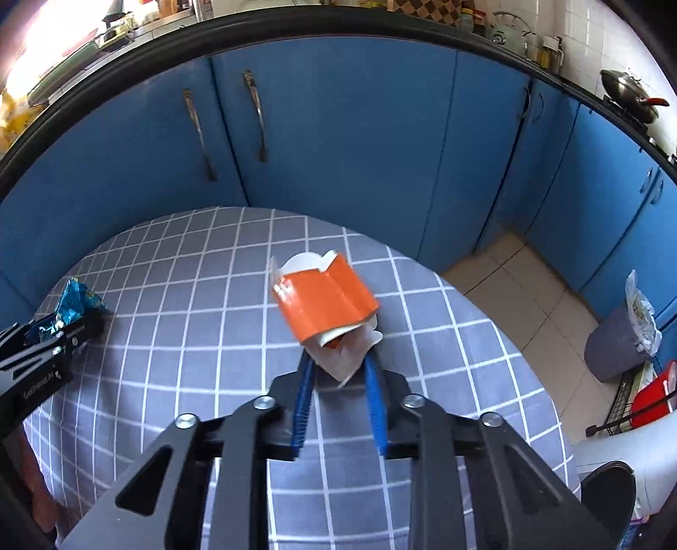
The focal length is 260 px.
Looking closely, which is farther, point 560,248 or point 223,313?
point 560,248

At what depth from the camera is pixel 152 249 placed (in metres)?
0.18

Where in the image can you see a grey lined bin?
(622, 338)

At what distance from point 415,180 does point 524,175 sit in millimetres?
613

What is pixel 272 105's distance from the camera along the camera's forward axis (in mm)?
223

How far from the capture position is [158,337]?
0.14 metres

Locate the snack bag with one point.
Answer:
(76,303)

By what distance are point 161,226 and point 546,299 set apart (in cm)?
118.2

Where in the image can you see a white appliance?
[652,451]

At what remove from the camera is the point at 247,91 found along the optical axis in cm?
19.6

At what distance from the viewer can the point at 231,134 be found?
224mm

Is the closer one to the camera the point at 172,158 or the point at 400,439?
the point at 400,439

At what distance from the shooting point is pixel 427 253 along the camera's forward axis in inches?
27.12

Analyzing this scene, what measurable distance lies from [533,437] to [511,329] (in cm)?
83.0

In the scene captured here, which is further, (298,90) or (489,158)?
(489,158)

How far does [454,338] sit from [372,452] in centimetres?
7.4

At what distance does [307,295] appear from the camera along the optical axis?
103 mm

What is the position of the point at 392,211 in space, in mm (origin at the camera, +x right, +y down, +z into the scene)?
(101, -144, 472)

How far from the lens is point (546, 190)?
29.32 inches

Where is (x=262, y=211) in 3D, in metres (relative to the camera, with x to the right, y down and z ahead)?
(-0.062, -0.062, 0.199)
